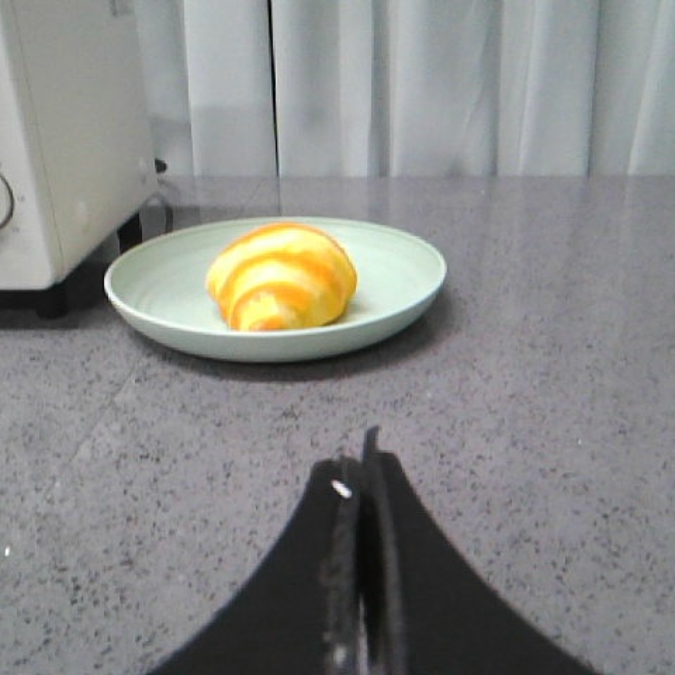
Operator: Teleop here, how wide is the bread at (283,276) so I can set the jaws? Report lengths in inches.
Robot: 3.3
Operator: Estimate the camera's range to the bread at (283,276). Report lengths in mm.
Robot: 352
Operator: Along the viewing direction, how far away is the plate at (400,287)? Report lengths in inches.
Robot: 16.9
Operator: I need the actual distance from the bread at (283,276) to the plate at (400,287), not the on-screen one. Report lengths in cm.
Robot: 10.2
